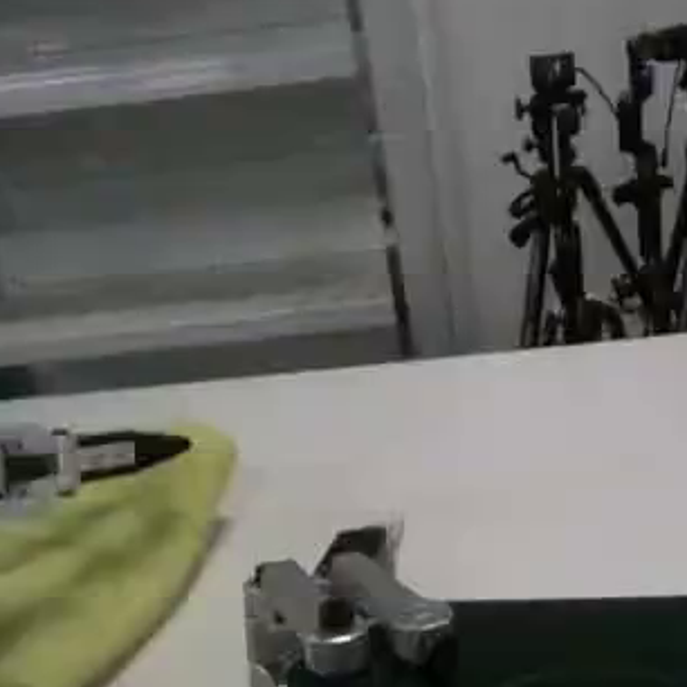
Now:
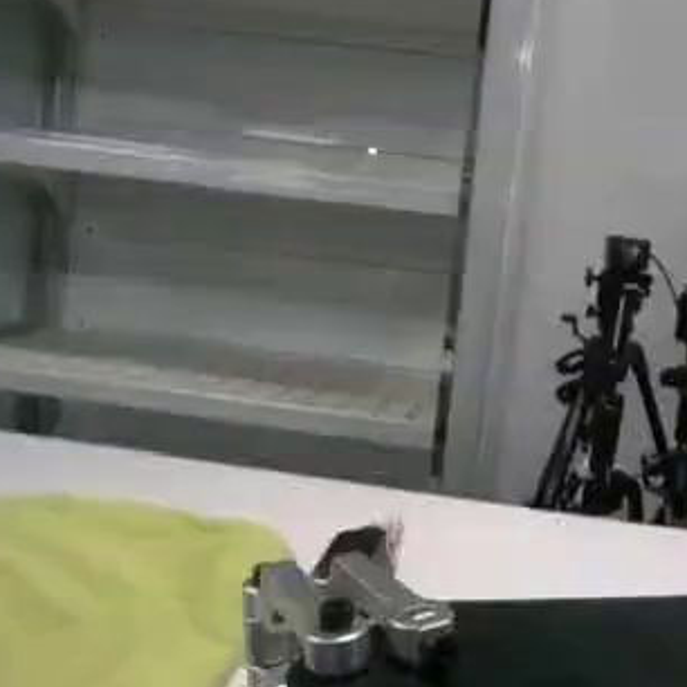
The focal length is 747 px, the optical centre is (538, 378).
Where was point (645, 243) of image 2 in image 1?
[567, 56]
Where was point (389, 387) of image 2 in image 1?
[341, 273]
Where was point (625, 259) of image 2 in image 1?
[548, 78]
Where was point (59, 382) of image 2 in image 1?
[19, 349]
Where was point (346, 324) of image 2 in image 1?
[288, 220]
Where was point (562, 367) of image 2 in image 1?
[515, 211]
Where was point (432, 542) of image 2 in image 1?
[397, 411]
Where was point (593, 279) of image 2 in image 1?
[524, 110]
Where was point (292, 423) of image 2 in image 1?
[256, 331]
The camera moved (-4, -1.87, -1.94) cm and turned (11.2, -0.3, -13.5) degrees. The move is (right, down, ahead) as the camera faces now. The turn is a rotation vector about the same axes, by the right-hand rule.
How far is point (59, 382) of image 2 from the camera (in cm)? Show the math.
Same point in image 1: (19, 349)
Lens distortion: too large to triangulate
Depth by eye ≈ 118.6 cm
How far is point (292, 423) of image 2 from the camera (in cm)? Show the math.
Same point in image 1: (256, 331)
Lens distortion: small
With the camera's turn undone = (256, 331) rotated by (-11.2, 0.3, 13.5) degrees = (262, 412)
Parallax in x = 262 − 292 = -30 px
Pixels from centre = 262 − 538 = -276 px
Depth = (focal length × move right − pixels from centre × move ahead) ÷ parallax = (747 × (-4) − (-276) × (-1.94)) ÷ (-30) = (-2988 − 535.44) ÷ (-30) = -3523.44 ÷ (-30) = 117.4 cm
